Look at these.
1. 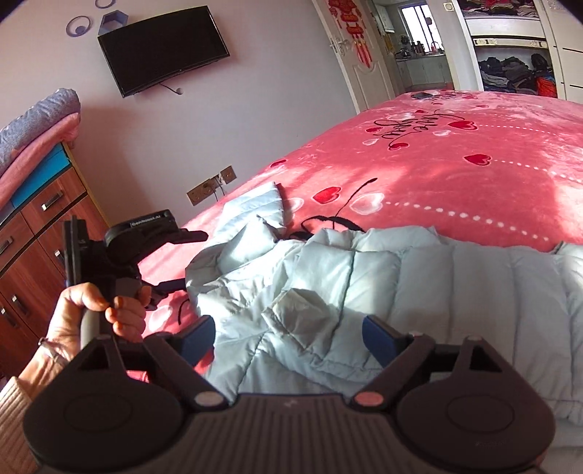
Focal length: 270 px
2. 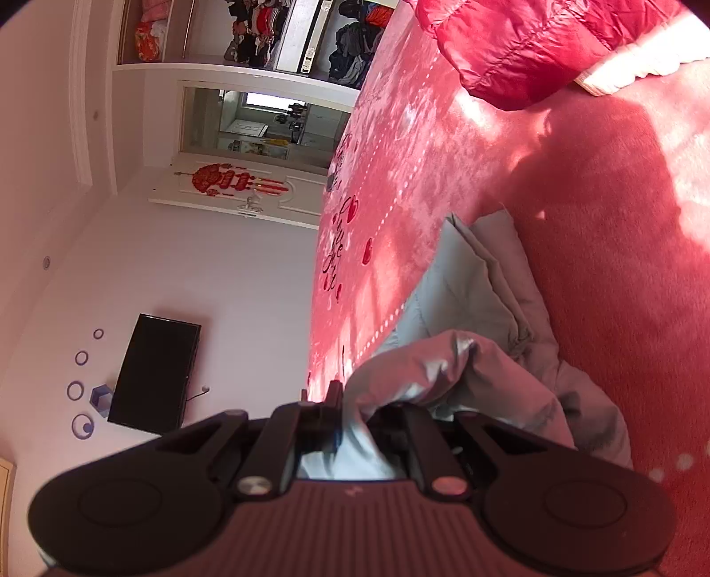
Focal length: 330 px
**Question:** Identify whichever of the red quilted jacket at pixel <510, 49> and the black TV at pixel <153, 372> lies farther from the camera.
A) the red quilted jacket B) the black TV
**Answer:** B

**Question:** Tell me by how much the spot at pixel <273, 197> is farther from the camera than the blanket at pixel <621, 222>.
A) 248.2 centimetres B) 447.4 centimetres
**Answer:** A

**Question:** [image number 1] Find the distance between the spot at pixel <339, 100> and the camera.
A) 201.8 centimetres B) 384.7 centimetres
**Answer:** A

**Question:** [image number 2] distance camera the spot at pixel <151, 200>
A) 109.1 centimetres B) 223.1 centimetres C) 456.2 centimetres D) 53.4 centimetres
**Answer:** B

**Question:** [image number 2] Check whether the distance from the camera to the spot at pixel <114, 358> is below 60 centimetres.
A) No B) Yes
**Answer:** A

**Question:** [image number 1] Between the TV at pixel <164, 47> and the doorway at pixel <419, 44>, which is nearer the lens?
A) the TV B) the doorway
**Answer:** A

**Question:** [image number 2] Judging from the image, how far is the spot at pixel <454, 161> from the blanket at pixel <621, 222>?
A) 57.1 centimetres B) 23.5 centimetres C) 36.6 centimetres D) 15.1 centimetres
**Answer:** B

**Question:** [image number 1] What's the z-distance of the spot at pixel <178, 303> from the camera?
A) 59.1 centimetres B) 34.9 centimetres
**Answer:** B

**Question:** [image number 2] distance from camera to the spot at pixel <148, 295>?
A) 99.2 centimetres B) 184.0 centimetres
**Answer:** B

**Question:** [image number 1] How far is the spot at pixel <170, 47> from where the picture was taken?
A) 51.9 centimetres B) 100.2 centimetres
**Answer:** B

